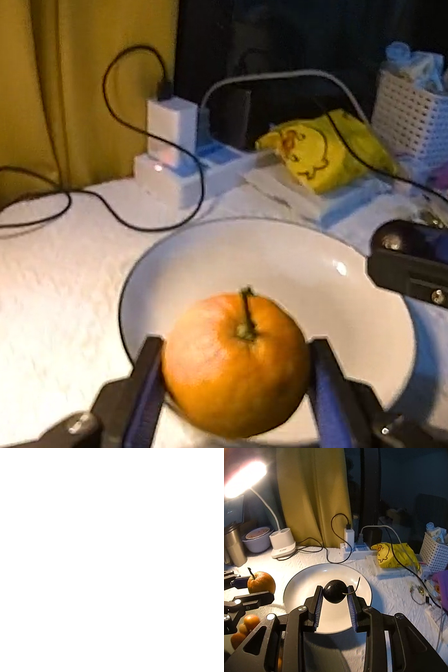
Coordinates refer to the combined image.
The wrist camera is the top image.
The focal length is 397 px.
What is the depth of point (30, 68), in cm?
25.6
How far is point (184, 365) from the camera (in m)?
0.097
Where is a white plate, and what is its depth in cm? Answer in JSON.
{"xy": [288, 260], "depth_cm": 28.9}
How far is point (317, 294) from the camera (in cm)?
27.4
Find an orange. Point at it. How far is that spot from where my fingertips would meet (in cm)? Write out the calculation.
Where the fingertips would meet: pixel (233, 353), depth ~ 13.1 cm
Orange: pixel (237, 370), depth ~ 9.1 cm
Forward = object depth - fingertip depth = 9.1 - 13.1 = -4.0 cm
Right of the fingertips ~ 0.1 cm
Down from the fingertips ~ -0.6 cm
Straight-line distance = sqrt(forward**2 + right**2 + down**2) = sqrt((-4.0)**2 + 0.1**2 + (-0.6)**2) = 4.0 cm
